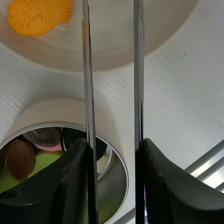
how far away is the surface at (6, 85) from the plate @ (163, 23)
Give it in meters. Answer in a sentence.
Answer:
It comes to 0.151 m.
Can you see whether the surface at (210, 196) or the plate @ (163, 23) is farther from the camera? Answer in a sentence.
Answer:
The plate @ (163, 23), it's more distant.
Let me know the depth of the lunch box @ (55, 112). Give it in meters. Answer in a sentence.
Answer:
I'd say 0.213 m.
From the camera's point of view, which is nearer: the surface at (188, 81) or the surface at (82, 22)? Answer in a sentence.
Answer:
The surface at (82, 22) is nearer.
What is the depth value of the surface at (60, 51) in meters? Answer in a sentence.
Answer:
I'd estimate 0.227 m.
